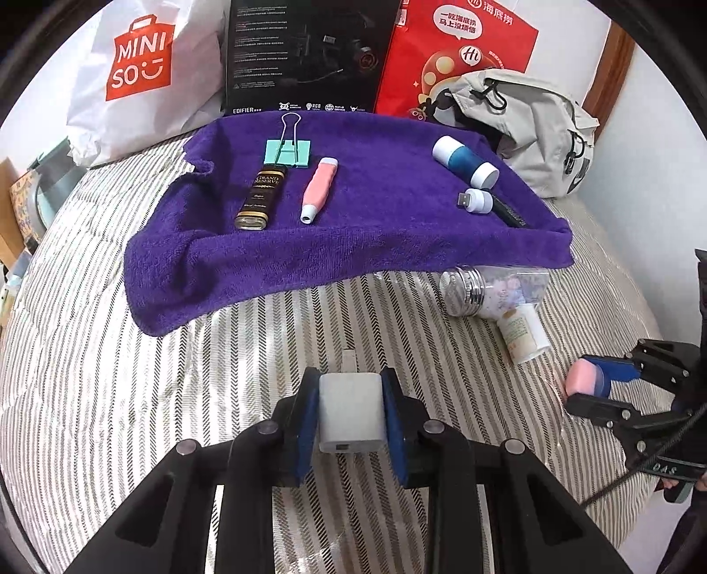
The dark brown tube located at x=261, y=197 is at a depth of 18.0 centimeters.
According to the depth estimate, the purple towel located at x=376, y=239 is 14.7 centimeters from the camera.
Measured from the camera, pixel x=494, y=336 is 16.3 centimeters away.
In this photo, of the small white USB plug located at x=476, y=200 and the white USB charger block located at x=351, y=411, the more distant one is the small white USB plug.
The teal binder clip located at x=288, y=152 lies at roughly 21.7 centimeters from the camera.
